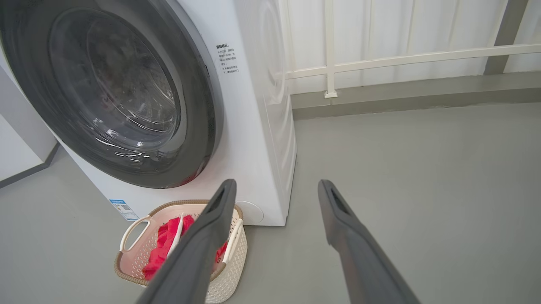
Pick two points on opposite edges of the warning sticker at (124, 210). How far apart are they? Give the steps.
Real size ≈ 10.3 cm
Edge pixels: (115, 199), (134, 220)
Size in pixels = sqrt((134 - 115)^2 + (220 - 199)^2) = 28 px
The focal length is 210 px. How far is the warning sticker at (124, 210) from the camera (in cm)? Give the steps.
Depth = focal length * real size / size in pixels = 210 * 10.3 / 28 = 77.2 cm
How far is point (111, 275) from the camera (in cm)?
63.3
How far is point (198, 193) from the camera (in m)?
0.599
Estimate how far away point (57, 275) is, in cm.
67.1
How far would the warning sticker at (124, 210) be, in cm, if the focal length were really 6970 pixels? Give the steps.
Depth = focal length * real size / size in pixels = 6970 * 10.3 / 28 = 2564.0 cm
